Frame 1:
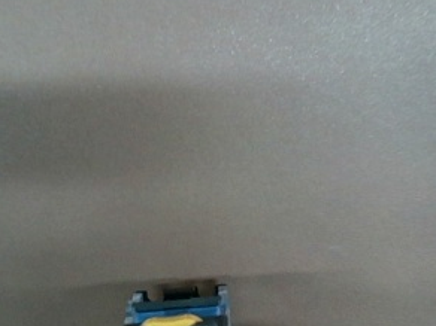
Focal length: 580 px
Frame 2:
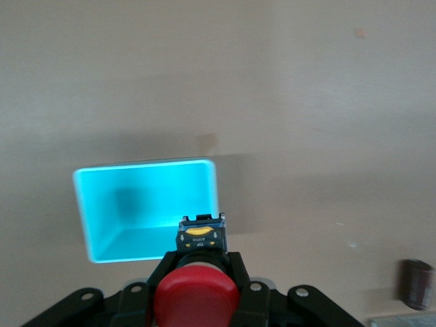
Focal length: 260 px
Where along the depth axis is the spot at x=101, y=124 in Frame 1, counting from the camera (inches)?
7.3

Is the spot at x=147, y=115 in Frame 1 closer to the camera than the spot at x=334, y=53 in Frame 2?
yep

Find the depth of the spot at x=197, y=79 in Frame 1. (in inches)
7.3

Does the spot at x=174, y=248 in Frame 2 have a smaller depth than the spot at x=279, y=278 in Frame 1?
nope

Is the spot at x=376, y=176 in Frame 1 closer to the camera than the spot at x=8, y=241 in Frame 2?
yep

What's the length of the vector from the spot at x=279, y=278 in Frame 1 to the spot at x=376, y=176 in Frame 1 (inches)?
1.9

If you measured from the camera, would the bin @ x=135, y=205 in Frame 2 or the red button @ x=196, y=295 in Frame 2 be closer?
red button

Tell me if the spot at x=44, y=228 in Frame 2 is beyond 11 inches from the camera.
yep

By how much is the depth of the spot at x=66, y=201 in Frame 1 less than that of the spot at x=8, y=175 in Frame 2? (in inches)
6.1

